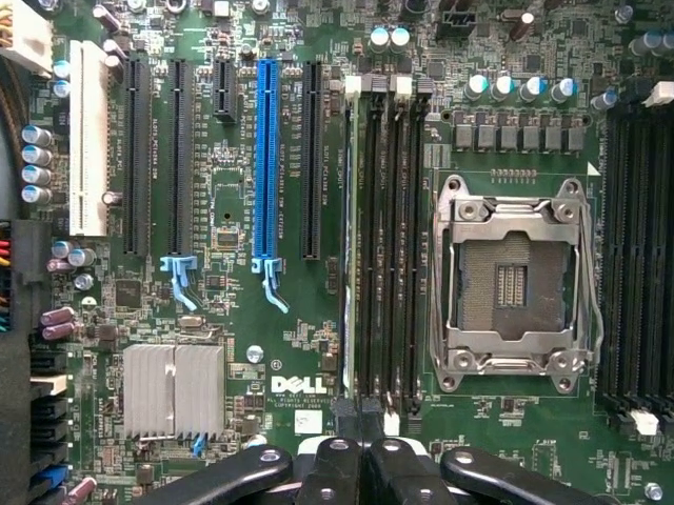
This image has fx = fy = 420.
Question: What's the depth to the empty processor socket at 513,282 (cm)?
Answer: 19.7 cm

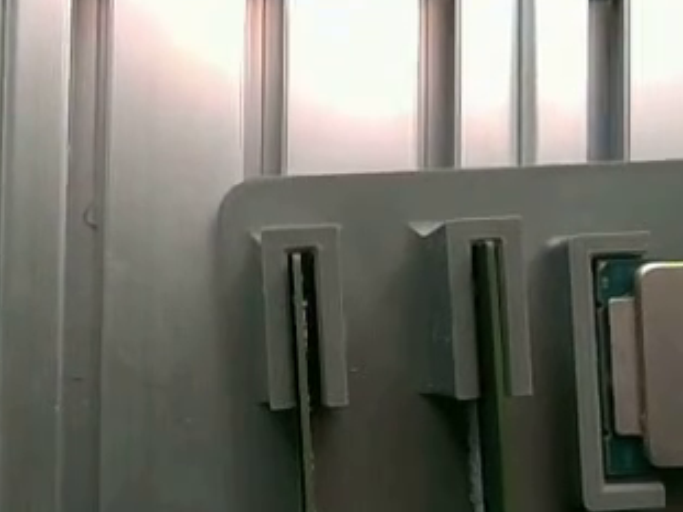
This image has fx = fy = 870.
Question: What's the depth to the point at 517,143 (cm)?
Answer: 20.6 cm

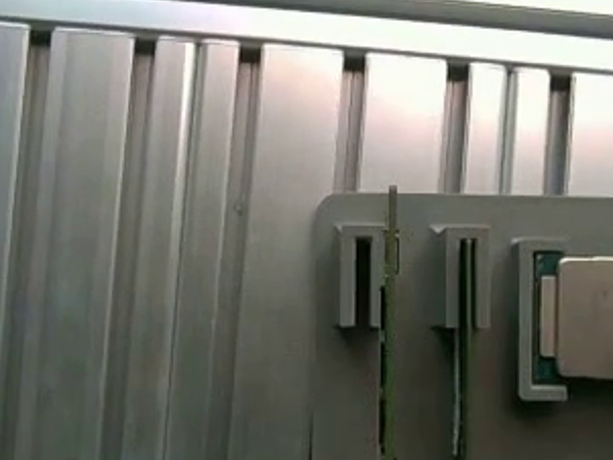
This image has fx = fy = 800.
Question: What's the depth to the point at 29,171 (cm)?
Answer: 31.1 cm

